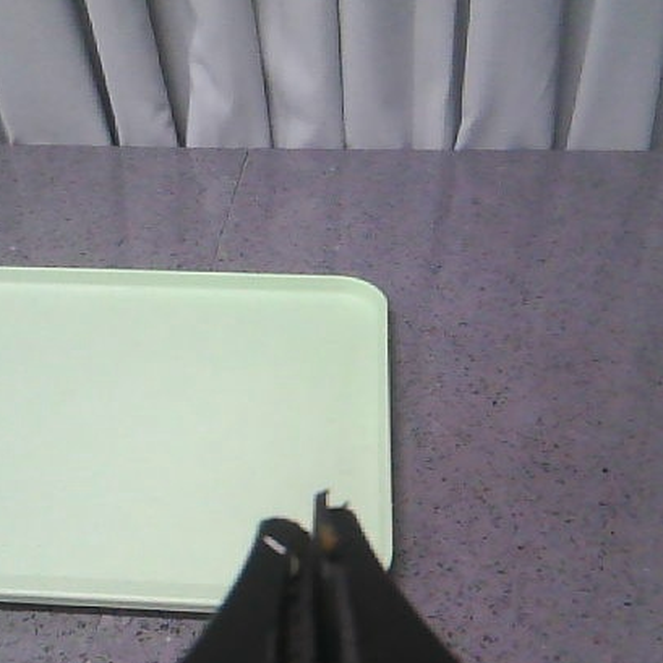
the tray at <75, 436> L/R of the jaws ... left
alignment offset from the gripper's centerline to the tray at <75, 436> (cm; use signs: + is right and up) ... [-12.3, -12.0]
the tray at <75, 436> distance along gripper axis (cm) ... 28.8
